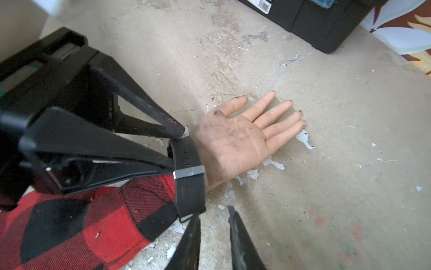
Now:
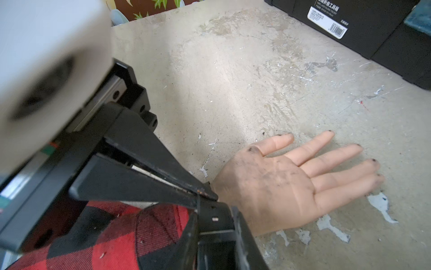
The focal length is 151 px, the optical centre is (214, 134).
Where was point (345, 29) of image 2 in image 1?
[269, 4]
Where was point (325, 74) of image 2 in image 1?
[258, 44]
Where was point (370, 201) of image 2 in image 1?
[297, 137]
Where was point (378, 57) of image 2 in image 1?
[294, 29]
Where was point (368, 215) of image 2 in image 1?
[296, 147]
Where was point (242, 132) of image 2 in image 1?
[193, 100]
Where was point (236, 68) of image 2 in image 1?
[180, 41]
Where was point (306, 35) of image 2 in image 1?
[241, 11]
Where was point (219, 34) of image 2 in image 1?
[158, 8]
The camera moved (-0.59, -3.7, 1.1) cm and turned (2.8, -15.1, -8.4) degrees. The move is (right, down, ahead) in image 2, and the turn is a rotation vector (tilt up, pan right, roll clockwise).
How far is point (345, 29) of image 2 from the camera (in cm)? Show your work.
In image 1: (269, 4)
Lens distortion: small, but non-square pixels can throw off triangulation
Depth by eye: about 27.9 cm
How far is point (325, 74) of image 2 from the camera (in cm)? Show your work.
In image 1: (258, 44)
Lens distortion: small, but non-square pixels can throw off triangulation
Depth by eye: about 27.3 cm
